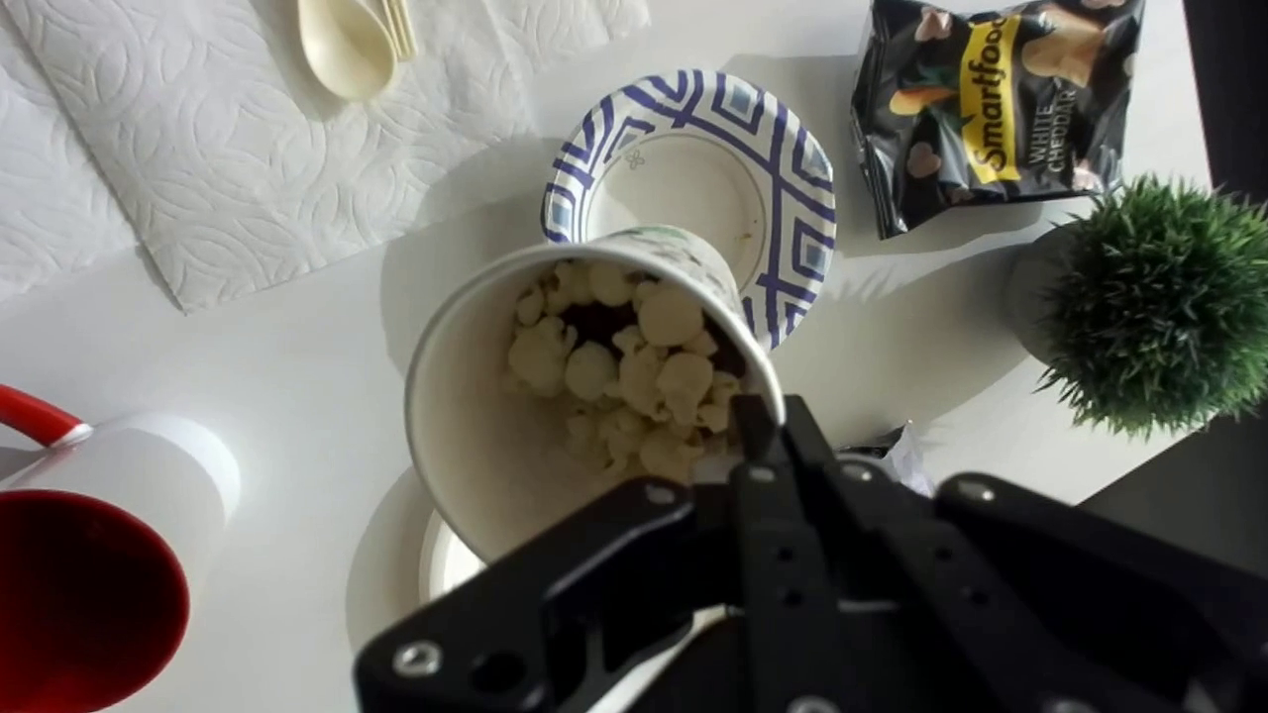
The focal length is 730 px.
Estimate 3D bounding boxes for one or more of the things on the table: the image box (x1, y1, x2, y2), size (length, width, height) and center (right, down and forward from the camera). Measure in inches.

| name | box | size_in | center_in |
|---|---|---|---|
| blue patterned paper plate | [542, 70, 835, 349] | [5.6, 4.0, 1.5] | [1.3, -3.2, 14.3] |

